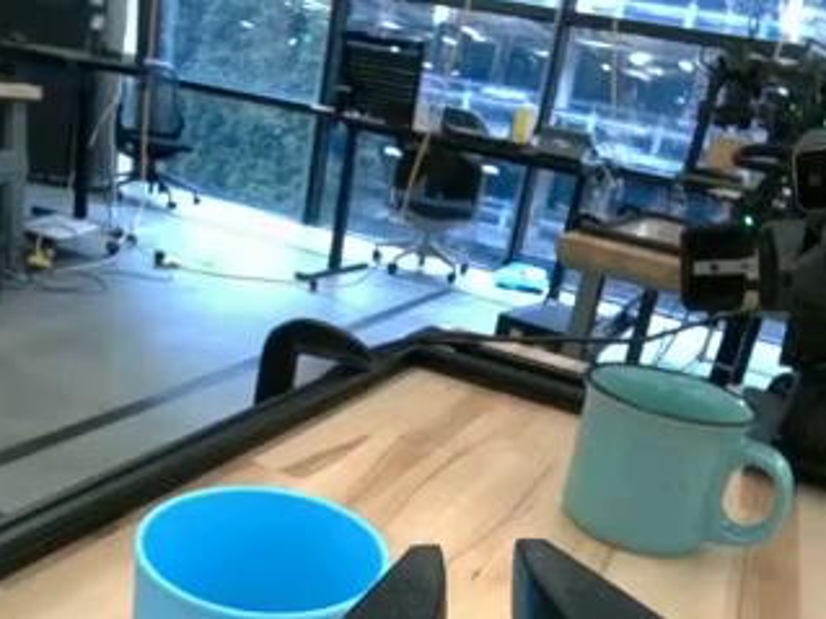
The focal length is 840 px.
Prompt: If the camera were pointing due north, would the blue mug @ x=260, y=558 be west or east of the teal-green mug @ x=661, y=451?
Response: west

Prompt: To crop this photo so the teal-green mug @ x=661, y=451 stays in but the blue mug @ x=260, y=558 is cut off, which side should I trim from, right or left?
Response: left

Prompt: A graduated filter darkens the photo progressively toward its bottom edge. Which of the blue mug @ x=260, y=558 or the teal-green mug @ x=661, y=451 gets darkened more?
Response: the blue mug

